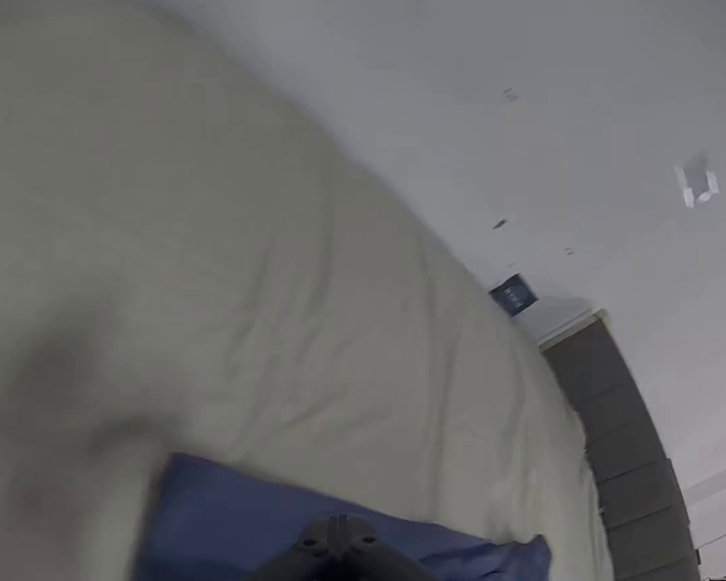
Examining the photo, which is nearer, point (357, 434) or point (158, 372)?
point (158, 372)

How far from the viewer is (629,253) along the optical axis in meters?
1.288

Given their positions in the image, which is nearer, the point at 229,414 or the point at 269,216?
the point at 229,414

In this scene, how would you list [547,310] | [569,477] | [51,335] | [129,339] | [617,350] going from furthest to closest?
[547,310] > [617,350] > [569,477] > [129,339] > [51,335]

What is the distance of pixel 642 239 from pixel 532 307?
54.5 centimetres

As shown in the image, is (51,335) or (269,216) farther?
(269,216)

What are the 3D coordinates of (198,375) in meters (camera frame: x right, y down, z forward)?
(-0.124, 0.061, 0.262)

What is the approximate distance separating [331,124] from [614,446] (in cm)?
130.5

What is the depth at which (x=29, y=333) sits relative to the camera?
177 millimetres

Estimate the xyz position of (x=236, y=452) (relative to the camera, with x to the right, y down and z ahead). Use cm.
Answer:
(-9.3, 11.7, 25.0)

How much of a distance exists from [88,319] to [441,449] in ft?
1.446

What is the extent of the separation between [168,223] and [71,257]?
4.11 inches

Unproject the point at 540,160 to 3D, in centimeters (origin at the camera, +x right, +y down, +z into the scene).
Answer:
(55.8, -43.0, 110.1)

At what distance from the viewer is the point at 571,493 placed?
88.4 centimetres

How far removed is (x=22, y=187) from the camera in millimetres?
214

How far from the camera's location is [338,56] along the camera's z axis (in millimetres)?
931

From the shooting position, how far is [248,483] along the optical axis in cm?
23.8

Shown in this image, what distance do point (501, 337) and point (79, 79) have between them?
3.630 ft

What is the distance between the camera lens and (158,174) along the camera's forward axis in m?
0.340

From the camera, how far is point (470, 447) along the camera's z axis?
54.6 cm

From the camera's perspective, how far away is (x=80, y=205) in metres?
0.252

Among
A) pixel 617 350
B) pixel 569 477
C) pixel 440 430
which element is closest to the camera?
pixel 440 430

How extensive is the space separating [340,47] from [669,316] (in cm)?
178.7
